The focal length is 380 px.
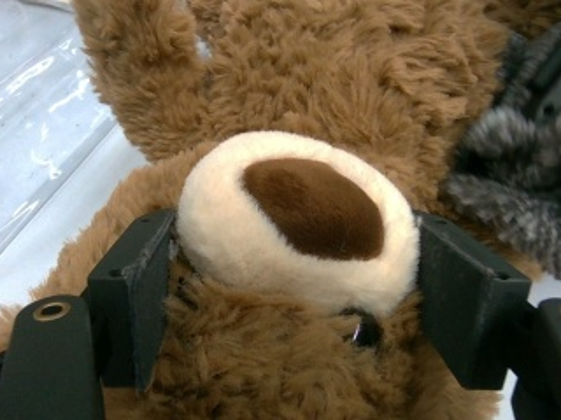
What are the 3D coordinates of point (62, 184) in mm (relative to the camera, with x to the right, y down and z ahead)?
(-136, -16, 226)

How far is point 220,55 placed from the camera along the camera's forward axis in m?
0.15

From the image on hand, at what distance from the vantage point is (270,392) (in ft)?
0.28

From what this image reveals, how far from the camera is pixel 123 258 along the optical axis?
7.4cm

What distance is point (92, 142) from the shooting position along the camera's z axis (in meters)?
0.25

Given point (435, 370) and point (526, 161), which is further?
point (526, 161)

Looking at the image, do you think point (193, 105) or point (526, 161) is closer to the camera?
point (526, 161)

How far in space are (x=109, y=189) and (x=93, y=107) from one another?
0.255 ft

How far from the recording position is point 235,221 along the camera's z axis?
0.09m

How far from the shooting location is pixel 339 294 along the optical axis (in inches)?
3.53

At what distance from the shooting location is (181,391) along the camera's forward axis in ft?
0.27

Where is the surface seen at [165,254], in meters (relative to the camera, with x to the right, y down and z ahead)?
(-0.027, 0.011, 0.089)

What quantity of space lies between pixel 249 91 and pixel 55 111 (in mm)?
184

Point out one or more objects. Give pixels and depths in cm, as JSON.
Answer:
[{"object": "cream muzzle", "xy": [295, 217], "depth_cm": 8.9}]

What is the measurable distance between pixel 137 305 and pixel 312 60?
0.12 meters

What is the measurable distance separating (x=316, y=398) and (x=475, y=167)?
0.292ft

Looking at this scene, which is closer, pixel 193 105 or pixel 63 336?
pixel 63 336

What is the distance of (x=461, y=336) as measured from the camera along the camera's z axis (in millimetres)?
77
